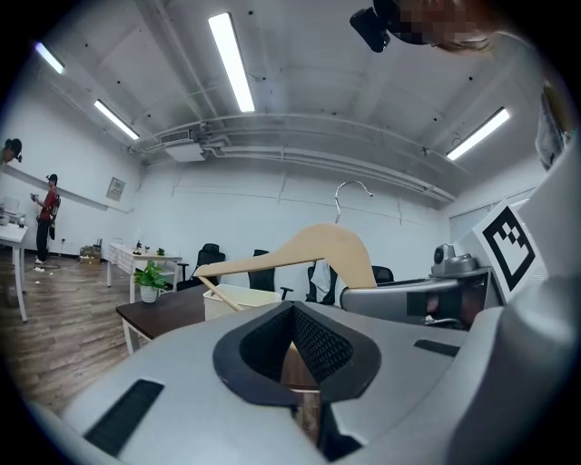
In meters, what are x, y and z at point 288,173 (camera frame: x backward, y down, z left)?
(-2.615, -1.218, 0.039)

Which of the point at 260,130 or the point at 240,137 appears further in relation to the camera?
the point at 240,137

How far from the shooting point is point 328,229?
0.534 ft

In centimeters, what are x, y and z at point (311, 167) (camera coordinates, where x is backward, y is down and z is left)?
(-262.5, -137.4, -44.4)

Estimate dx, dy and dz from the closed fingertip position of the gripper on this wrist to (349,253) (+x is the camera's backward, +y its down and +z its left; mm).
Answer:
(-37, -31, -60)

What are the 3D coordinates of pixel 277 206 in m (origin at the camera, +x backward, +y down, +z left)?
(-2.487, -0.515, 0.237)

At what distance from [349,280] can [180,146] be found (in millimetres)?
3478

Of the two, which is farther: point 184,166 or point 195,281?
point 184,166

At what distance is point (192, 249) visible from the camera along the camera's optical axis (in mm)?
2369

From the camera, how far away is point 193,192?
2606 millimetres

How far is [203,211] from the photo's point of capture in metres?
2.518

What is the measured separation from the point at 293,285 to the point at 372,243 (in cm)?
160.0

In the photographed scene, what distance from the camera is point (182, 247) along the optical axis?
2378 millimetres

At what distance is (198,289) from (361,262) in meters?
1.220

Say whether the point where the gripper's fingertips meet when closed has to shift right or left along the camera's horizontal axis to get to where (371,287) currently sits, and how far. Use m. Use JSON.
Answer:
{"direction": "right", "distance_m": 0.080}

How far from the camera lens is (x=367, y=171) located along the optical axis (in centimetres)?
206.4

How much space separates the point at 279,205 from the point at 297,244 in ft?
7.851

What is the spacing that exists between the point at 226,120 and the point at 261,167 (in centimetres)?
126.1

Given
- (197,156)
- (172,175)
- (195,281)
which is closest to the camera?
(195,281)

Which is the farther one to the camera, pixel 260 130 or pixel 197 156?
pixel 197 156

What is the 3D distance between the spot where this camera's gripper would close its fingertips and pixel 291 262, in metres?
0.060

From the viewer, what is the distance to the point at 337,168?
2.193 meters

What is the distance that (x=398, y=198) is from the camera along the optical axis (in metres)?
2.451

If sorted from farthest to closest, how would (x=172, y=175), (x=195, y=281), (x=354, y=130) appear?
1. (x=172, y=175)
2. (x=354, y=130)
3. (x=195, y=281)

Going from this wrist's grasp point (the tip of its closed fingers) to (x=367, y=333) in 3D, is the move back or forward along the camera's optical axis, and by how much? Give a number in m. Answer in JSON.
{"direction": "back", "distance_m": 0.047}

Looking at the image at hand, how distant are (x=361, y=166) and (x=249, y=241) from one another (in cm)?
236.7

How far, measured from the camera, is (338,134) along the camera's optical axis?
2.017 meters
